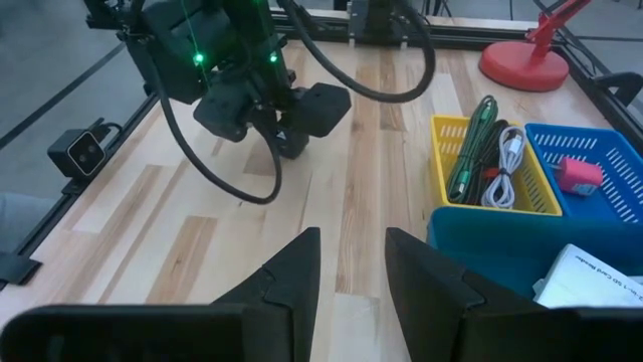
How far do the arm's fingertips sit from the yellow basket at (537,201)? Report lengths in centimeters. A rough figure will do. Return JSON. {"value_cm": 32}
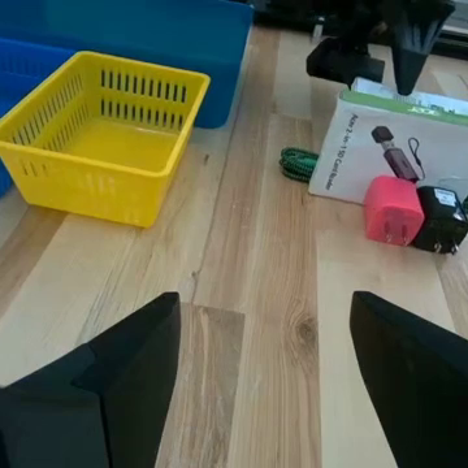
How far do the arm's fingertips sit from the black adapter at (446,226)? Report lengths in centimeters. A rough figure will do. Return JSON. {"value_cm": 23}
